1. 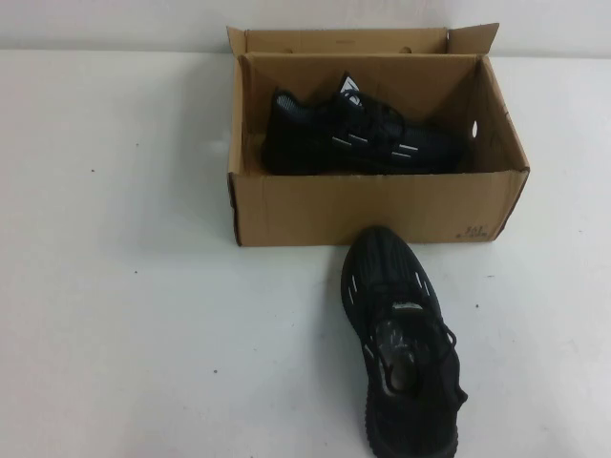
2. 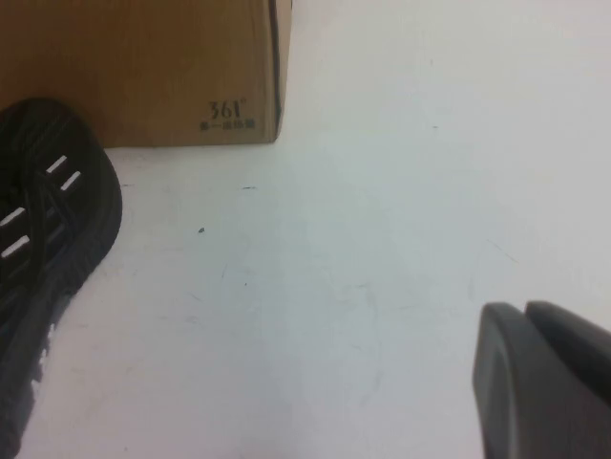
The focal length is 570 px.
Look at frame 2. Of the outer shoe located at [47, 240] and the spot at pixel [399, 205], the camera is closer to the outer shoe located at [47, 240].
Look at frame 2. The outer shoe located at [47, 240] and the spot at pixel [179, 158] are 13 cm apart.
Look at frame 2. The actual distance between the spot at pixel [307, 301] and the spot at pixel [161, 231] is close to 11 cm.
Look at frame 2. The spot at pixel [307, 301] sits 29 cm from the camera.
